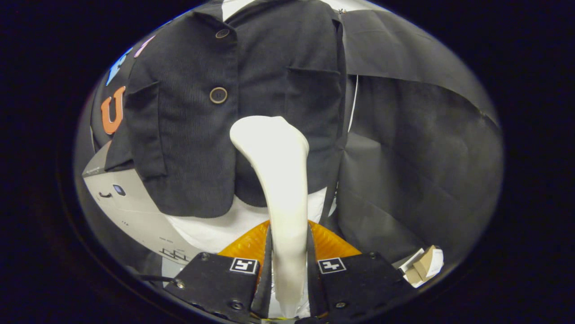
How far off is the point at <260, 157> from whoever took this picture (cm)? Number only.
13.9
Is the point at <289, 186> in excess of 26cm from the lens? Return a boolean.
False
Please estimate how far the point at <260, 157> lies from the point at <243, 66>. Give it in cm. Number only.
12.7
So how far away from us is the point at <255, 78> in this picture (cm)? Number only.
13.6
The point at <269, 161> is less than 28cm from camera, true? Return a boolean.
True
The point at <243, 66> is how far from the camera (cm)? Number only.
12.4
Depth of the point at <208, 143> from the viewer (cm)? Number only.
14.6
